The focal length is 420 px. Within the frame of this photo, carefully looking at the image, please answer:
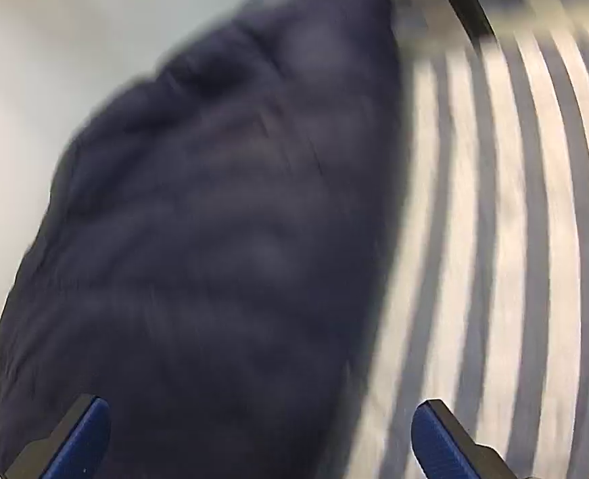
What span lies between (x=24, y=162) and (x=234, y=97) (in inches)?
11.93

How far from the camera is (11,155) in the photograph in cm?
35.6

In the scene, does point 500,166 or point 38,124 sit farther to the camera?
point 38,124

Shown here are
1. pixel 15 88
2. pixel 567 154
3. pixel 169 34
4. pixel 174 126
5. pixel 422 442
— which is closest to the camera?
pixel 422 442

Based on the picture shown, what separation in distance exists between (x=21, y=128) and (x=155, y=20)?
0.253 metres

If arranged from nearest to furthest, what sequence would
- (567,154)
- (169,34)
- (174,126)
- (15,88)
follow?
(567,154)
(174,126)
(15,88)
(169,34)

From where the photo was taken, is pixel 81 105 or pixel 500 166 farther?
pixel 81 105

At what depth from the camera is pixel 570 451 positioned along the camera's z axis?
0.300 feet

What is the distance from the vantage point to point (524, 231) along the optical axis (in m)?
0.141

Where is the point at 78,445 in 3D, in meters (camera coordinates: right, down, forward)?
(-0.053, 0.050, 0.083)

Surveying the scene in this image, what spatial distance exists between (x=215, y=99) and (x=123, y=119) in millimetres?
62

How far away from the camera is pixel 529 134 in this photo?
0.524ft

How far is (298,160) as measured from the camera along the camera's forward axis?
0.526 feet

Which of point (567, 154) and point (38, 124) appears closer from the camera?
point (567, 154)

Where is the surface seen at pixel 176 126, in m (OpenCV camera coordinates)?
(-0.063, -0.063, 0.216)

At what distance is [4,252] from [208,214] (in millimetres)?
316

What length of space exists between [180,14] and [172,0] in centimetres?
2.7

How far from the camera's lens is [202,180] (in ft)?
0.577

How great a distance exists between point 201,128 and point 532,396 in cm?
18.5

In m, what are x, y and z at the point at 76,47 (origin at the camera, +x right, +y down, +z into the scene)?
(-0.254, -0.239, 0.412)

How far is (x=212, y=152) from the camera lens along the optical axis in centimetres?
18.4

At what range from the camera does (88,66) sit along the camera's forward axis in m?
0.427

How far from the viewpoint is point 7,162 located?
35.3cm
